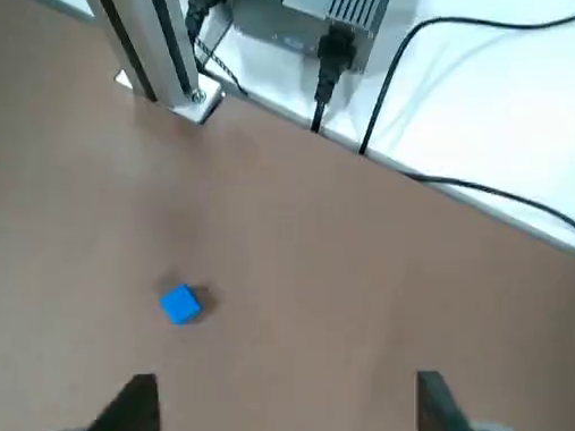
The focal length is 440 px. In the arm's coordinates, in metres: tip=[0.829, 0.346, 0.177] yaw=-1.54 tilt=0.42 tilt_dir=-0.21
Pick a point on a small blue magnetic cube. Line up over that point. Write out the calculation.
Small blue magnetic cube: at (179, 304)
Spot straight below the gripper: (280, 364)
Error right in the image ≈ -0.071 m
Error up in the image ≈ 0.040 m
Image right, in the arm's axes = (cos(yaw), sin(yaw)) = (cos(-1.54), sin(-1.54)) = (0.031, -1.000)
Image up, in the arm's axes = (-sin(yaw), cos(yaw)) = (1.000, 0.031)
Move = error right * image right + error up * image up = -0.071 * (0.031, -1.000) + 0.040 * (1.000, 0.031) = (0.038, 0.072) m
Goal = tip + move = (0.829, 0.346) + (0.038, 0.072) = (0.867, 0.418) m
Length of the move = sqrt(0.038^2 + 0.072^2) = 0.081 m
Lined up before moving (within 0.02 m)? 0.081 >= 0.02, so no
